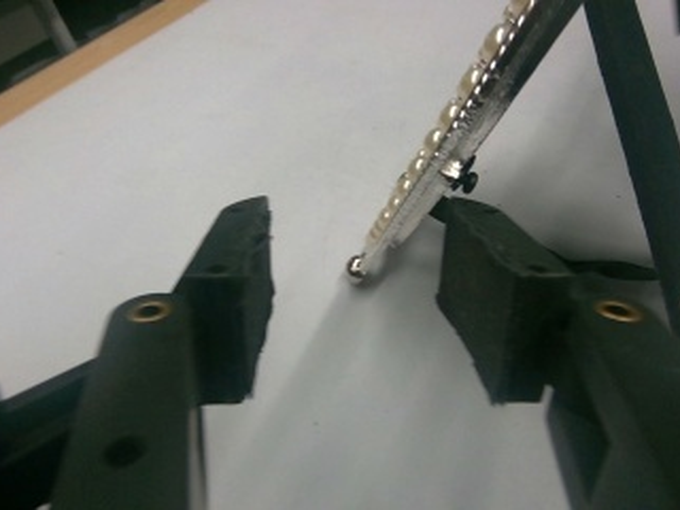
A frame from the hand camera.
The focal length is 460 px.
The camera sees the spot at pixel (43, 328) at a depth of 18.8 centimetres.
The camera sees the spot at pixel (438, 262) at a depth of 19.4 centimetres.
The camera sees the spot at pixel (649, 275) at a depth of 17.9 centimetres.
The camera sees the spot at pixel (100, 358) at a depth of 6.7 centimetres.
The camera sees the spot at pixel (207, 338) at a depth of 8.3 centimetres.
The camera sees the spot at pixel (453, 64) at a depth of 30.6 centimetres.
